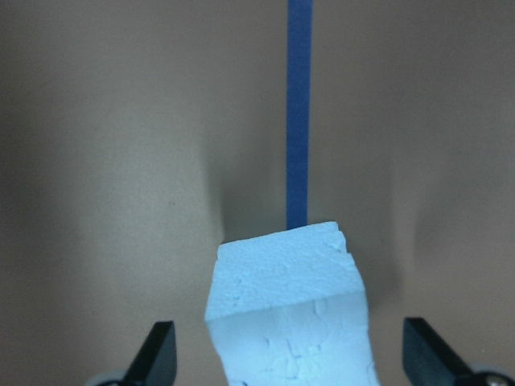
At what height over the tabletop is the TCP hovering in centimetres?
3.3
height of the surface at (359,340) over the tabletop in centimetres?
5.9
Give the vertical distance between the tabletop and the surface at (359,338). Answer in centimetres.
5.9
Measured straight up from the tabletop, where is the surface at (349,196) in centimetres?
0.0
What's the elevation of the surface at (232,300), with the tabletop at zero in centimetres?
5.0
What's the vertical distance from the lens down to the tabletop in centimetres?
16.7
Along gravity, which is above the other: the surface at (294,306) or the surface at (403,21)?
surface at (294,306)
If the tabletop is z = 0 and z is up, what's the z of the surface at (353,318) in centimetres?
5.9
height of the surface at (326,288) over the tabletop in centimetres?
5.4
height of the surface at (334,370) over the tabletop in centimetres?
5.9
